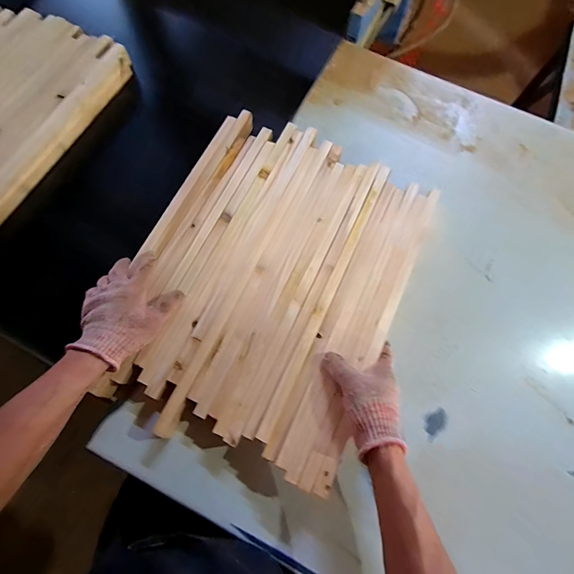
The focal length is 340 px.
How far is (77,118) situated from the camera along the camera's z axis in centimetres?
64.8

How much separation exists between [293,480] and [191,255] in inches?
13.85

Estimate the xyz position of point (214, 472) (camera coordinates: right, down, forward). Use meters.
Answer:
(-0.102, 0.262, 0.477)

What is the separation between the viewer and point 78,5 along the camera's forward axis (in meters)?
0.837

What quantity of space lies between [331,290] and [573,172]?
0.566 meters

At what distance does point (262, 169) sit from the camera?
58.6cm

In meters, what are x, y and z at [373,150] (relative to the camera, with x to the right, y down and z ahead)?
(0.163, -0.255, 0.632)

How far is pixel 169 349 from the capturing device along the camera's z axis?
488 millimetres

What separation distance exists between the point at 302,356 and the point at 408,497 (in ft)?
0.674

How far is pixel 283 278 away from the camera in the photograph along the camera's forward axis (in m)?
0.526

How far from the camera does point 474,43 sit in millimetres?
1942

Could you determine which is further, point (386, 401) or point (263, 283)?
point (263, 283)

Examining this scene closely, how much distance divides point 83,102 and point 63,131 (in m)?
0.074

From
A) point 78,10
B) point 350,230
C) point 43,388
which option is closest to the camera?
point 43,388

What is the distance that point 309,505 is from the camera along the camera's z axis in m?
0.469

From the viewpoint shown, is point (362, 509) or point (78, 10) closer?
point (362, 509)

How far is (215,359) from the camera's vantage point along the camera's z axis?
486mm

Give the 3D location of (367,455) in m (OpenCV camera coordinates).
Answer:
(0.098, 0.204, 0.409)

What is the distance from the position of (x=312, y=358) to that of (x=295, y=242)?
18.7 centimetres

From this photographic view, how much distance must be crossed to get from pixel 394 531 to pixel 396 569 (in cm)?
3.6

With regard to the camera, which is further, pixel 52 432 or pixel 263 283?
pixel 263 283

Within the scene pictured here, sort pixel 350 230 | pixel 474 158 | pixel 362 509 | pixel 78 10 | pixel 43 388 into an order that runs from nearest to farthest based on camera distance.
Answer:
pixel 43 388 → pixel 362 509 → pixel 350 230 → pixel 474 158 → pixel 78 10

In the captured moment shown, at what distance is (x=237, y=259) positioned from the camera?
0.536 meters
